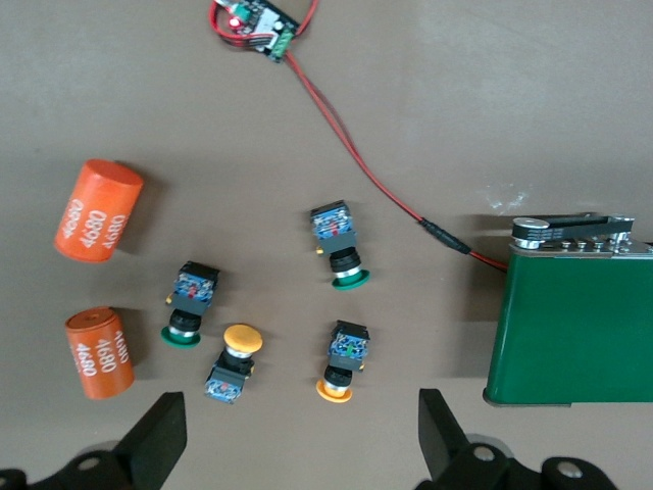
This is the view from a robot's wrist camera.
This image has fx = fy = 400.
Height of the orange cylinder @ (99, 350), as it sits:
4 cm
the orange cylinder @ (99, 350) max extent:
9 cm
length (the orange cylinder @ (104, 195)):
9 cm
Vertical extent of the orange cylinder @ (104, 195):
5 cm
